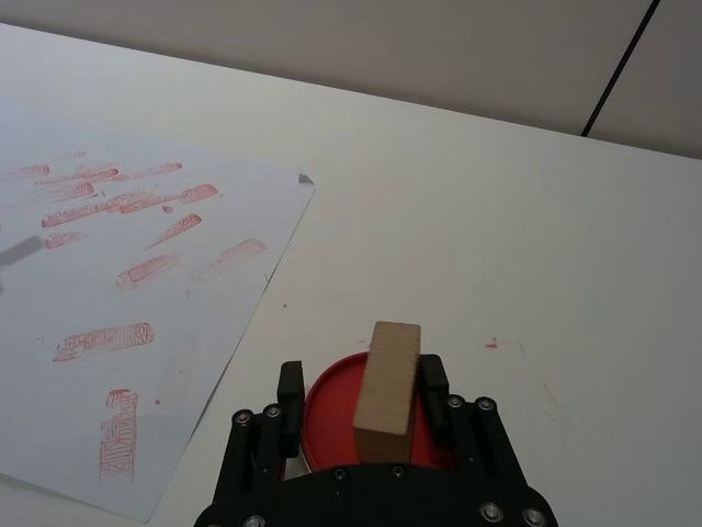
**Question:** Need depth of the spot at pixel x=338, y=395 from the camera. Give it in inches. Roughly is fine.
**Answer:** The spot at pixel x=338, y=395 sits 7 inches from the camera.

**Question:** Quick check: how far is the spot at pixel x=632, y=451 from the spot at pixel x=325, y=271? Give it in inches. Roughly is fine.
**Answer:** distance from the spot at pixel x=632, y=451 to the spot at pixel x=325, y=271 is roughly 7 inches

**Question:** How far back from the lens is the spot at pixel x=325, y=271? Give it in inches. Roughly is fine.
**Answer:** Judging by eye, the spot at pixel x=325, y=271 is 10 inches from the camera.

**Question:** How far from the camera would you say the spot at pixel x=302, y=351 is? Give it in inches. Roughly is fine.
**Answer:** The spot at pixel x=302, y=351 appears at a camera distance of 9 inches.

**Question:** Which one is deeper in the image, the spot at pixel x=632, y=451 or the spot at pixel x=464, y=25?
**Answer:** Of the spot at pixel x=464, y=25 and the spot at pixel x=632, y=451, the more distant from the viewpoint is the spot at pixel x=464, y=25.

**Question:** Give me the depth of the spot at pixel x=659, y=334. Give it in inches. Roughly is fine.
**Answer:** The z-distance from the camera to the spot at pixel x=659, y=334 is 10 inches.

